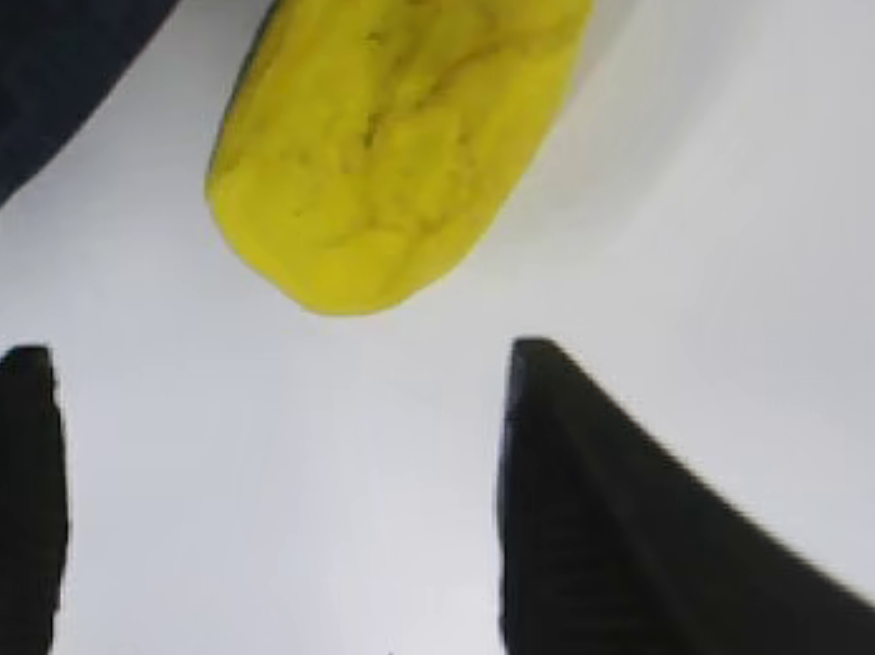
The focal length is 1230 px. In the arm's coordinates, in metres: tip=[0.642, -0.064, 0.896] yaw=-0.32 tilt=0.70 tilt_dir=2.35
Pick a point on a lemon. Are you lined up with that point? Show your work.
Lemon: pixel (407, 81)
Spot straight below the gripper: (663, 244)
Error right in the picture ≈ -0.028 m
Error up in the picture ≈ 0.030 m
Picture right, in the arm's axes = (cos(yaw), sin(yaw)) = (cos(-0.32), sin(-0.32)) = (0.949, -0.315)
Picture up, in the arm's axes = (-sin(yaw), cos(yaw)) = (0.315, 0.949)
Move = error right · picture right + error up · picture up = -0.028 · (0.949, -0.315) + 0.030 · (0.315, 0.949) = (-0.017, 0.037) m
New position = tip + move = (0.642, -0.064) + (-0.017, 0.037) = (0.625, -0.027) m
Distance to move = √((-0.017)² + 0.037²) = 0.041 m
Lined up (within 0.02 m)? 0.041 ≥ 0.02, so no
